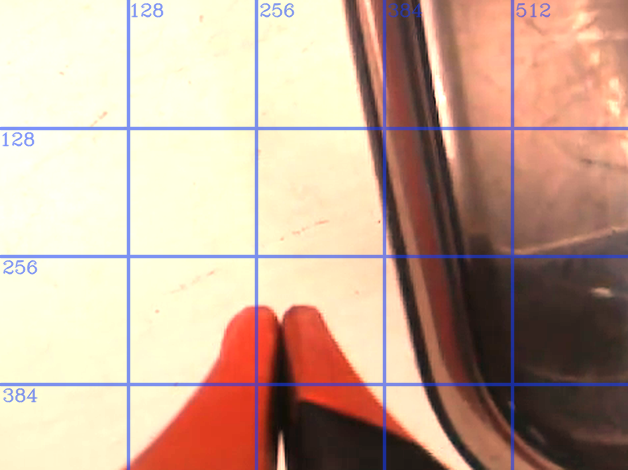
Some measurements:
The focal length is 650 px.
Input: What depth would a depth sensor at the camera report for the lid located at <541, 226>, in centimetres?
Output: about 18.2 centimetres
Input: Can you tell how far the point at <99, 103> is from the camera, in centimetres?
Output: about 17.2 centimetres
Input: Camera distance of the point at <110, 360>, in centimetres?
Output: about 19.5 centimetres
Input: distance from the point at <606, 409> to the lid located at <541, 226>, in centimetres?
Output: about 5.8 centimetres
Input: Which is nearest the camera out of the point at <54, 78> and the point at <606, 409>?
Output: the point at <54, 78>
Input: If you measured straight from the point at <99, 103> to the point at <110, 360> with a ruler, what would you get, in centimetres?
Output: about 7.7 centimetres
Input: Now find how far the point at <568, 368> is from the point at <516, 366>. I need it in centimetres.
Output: about 1.5 centimetres
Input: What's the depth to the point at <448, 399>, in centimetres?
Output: about 19.3 centimetres
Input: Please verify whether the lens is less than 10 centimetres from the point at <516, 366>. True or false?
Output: false
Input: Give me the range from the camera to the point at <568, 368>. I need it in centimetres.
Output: about 19.4 centimetres
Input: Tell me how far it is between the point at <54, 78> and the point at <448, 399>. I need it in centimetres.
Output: about 14.1 centimetres
